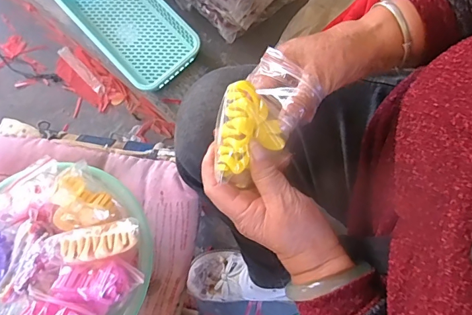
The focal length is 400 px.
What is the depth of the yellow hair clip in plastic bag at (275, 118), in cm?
34.8
